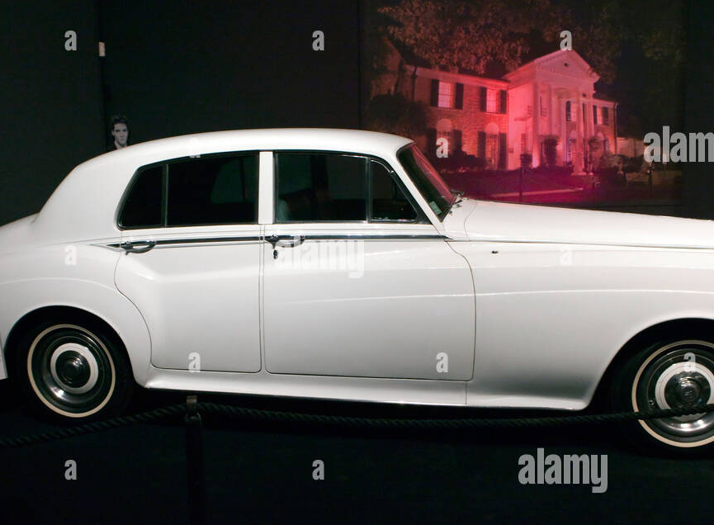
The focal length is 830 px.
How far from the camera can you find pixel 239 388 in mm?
4522

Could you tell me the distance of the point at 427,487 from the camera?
160 inches

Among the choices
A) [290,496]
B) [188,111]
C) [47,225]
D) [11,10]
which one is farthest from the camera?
[188,111]

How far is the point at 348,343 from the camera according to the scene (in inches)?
173

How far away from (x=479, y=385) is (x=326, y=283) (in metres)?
0.96

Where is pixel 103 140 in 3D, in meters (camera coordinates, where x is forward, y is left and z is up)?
(7.51, 2.31, 1.11)

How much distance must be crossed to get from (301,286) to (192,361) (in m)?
0.77

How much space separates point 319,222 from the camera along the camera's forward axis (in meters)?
4.49

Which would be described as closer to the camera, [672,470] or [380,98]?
[672,470]

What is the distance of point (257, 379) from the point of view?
451cm

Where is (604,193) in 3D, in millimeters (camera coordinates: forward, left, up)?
(8825, -2580, 715)

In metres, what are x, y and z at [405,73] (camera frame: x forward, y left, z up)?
(8.34, -0.48, 1.87)

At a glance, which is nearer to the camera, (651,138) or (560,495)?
(560,495)

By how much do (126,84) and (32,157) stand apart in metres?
1.42

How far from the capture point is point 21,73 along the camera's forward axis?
269 inches

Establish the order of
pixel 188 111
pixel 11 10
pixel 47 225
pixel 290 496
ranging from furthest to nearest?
pixel 188 111
pixel 11 10
pixel 47 225
pixel 290 496

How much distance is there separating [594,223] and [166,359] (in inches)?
97.1

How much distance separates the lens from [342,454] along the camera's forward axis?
176 inches

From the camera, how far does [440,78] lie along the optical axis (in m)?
8.41

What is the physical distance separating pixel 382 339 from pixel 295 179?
3.32ft

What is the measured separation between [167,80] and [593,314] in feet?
17.3

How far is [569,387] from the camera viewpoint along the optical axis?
4.29m

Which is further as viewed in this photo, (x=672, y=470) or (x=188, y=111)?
(x=188, y=111)
